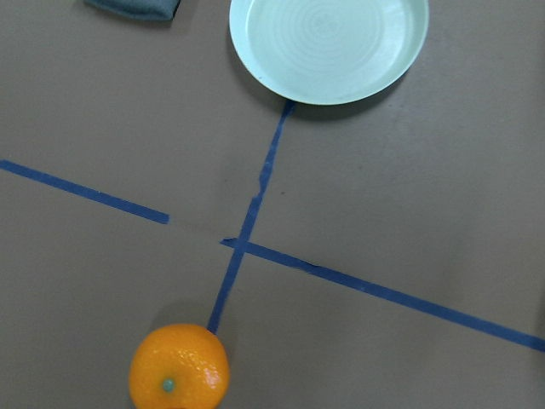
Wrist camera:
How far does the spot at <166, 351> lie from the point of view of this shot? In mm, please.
about 294 millimetres
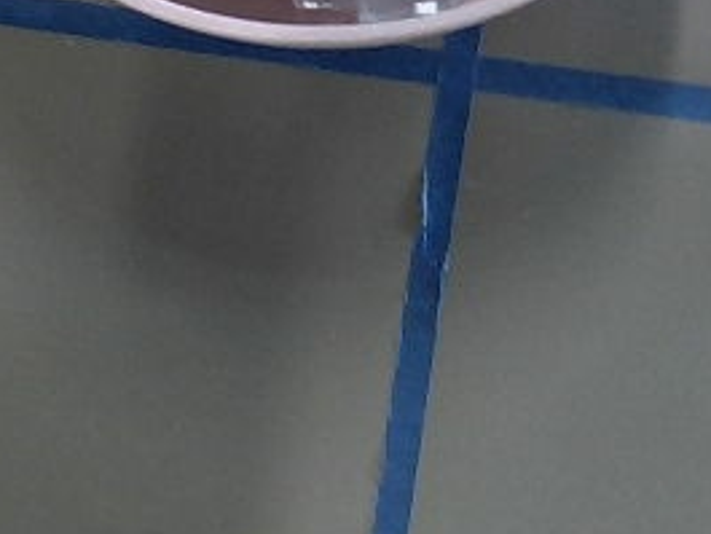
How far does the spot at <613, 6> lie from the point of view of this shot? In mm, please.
about 346 millimetres
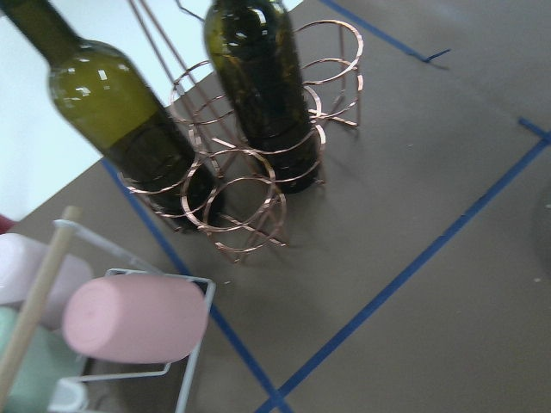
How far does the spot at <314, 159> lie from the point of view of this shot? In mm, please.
about 444 millimetres
